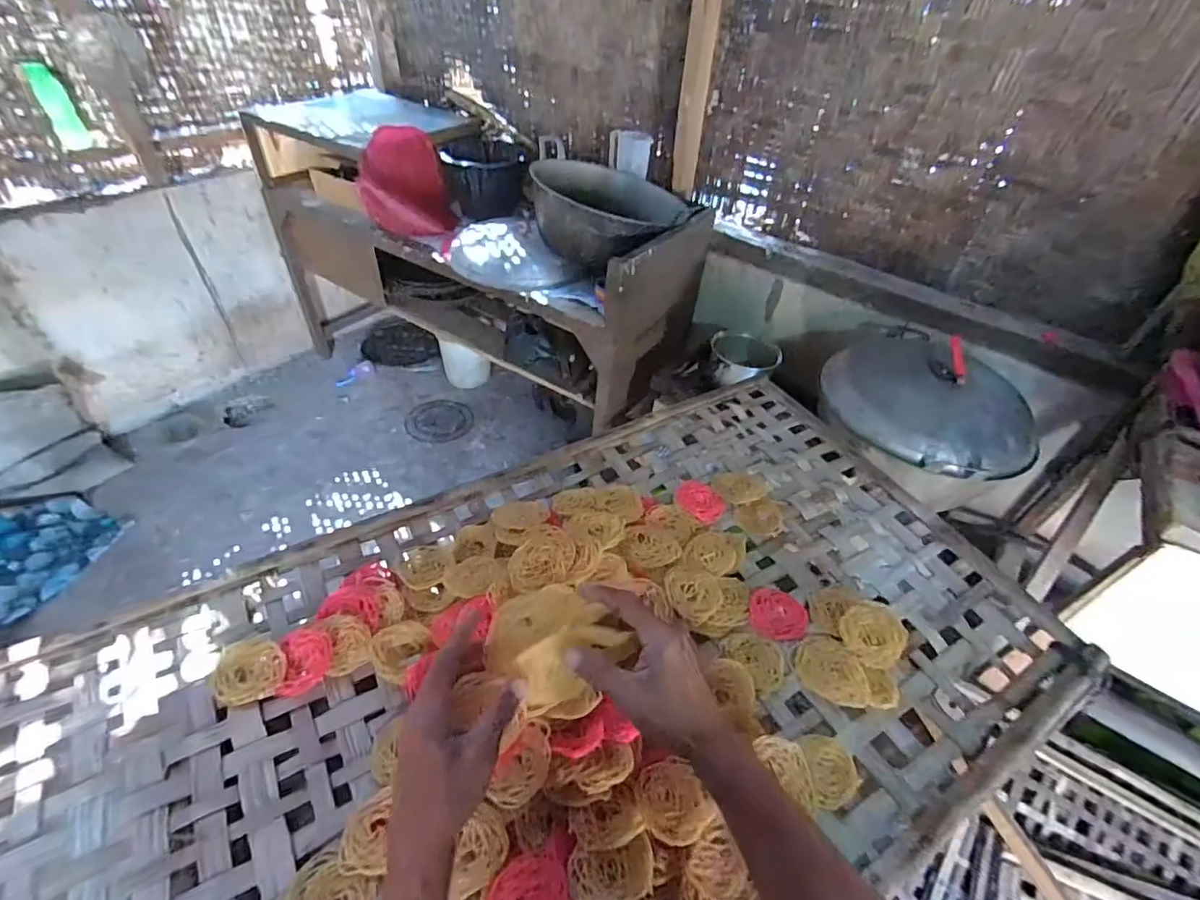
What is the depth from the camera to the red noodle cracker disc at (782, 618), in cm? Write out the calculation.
Edge pixels: (748, 615), (809, 615)
Actual size across the view: about 7.3 cm
Apparent size = 809 - 748 = 61 px
Focal length: about 540 px
Depth = focal length * actual size / apparent size = 540 * 7.3 / 61 = 64.6 cm
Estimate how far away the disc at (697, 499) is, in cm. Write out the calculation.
Edge pixels: (679, 485), (721, 517)
Actual size across the view: about 7.6 cm
Apparent size = sqrt((721 - 679)^2 + (517 - 485)^2) = 53 px
Depth = focal length * actual size / apparent size = 540 * 7.6 / 53 = 77.4 cm
